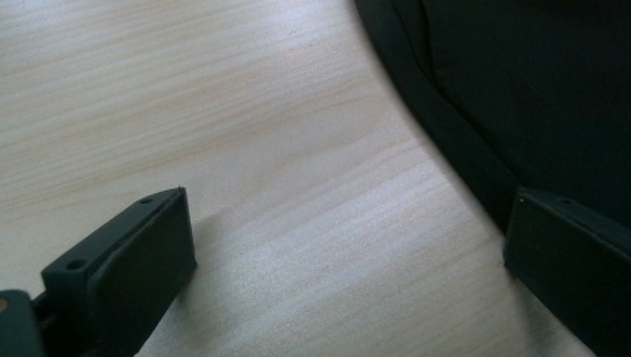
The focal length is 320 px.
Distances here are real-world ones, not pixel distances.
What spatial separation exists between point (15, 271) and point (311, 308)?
0.098 metres

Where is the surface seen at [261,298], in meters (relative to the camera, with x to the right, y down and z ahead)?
(-0.017, 0.038, 0.103)

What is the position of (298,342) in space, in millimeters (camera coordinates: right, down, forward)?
(-5, 50, 98)

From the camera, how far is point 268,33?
0.507ft

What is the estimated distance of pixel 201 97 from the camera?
0.136 m

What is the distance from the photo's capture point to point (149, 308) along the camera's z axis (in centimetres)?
7.3

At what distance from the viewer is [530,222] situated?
0.260 feet

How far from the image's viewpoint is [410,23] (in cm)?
13.8

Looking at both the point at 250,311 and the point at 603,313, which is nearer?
the point at 603,313

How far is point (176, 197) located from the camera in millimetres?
85

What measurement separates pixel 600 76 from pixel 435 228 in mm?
85

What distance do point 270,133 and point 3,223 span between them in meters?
0.098

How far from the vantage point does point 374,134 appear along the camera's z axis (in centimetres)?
13.0

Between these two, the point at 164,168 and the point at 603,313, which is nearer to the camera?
the point at 603,313

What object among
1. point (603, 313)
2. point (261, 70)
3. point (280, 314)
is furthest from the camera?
point (261, 70)

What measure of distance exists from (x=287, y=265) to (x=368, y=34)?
11.4 centimetres

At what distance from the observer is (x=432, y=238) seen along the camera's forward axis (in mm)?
111
